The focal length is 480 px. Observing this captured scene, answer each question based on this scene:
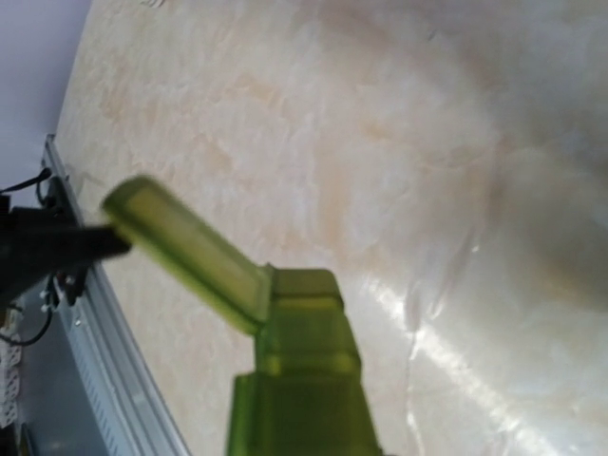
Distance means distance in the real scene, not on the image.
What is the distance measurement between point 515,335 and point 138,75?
390 millimetres

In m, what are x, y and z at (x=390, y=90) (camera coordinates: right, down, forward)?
(0.040, -0.060, 0.205)

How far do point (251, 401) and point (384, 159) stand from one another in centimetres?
14.4

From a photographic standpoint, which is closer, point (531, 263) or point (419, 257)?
point (531, 263)

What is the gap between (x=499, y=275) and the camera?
0.537 ft

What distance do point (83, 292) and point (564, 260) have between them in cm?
48.4

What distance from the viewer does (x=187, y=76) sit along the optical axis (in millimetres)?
347

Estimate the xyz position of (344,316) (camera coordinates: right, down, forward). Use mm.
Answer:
(10, 20, 111)

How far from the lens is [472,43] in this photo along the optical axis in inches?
6.89

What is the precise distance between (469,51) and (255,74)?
0.469 ft

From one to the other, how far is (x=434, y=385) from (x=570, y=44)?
5.28 inches

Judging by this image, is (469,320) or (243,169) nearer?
(469,320)

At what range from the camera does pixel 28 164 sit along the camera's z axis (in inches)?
27.81

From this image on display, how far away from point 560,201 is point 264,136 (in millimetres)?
167

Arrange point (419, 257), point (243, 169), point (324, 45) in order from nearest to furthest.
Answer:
point (419, 257) < point (324, 45) < point (243, 169)

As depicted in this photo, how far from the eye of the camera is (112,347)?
1.398 ft

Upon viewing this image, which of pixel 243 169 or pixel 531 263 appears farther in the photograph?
pixel 243 169

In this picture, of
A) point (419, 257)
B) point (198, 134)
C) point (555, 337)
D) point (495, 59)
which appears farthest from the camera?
point (198, 134)

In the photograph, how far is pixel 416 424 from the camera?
18.4cm

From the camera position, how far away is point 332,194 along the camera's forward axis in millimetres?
228

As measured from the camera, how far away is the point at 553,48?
0.494ft

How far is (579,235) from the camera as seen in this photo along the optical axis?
0.469 ft

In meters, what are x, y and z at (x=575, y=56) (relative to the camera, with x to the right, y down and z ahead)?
(0.093, -0.058, 0.145)
